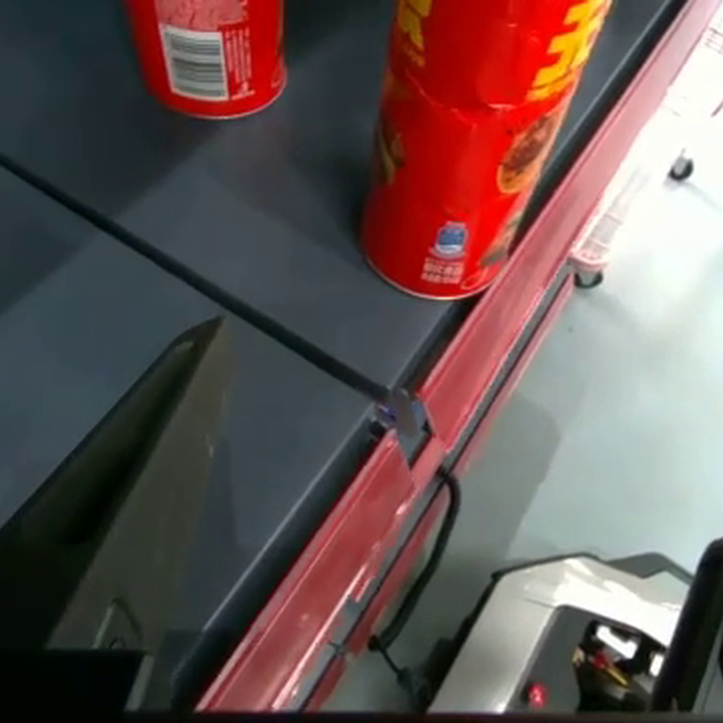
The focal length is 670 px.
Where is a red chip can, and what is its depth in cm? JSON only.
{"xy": [209, 41], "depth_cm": 27.1}
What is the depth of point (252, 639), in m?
0.209
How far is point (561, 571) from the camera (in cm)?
97.3
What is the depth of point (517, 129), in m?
0.212
